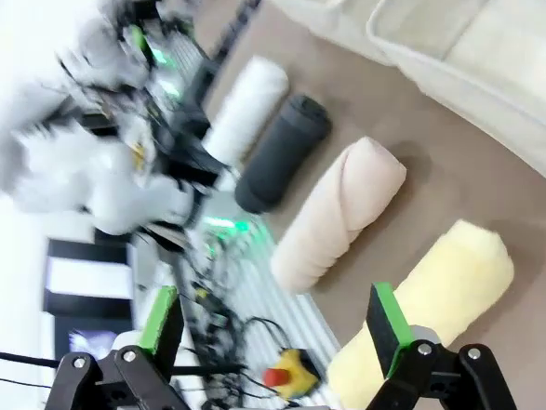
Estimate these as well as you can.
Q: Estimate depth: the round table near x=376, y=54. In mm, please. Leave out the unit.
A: can't see any round table
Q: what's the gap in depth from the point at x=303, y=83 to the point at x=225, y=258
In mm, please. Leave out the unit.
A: 346
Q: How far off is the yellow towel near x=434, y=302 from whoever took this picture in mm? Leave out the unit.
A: 249
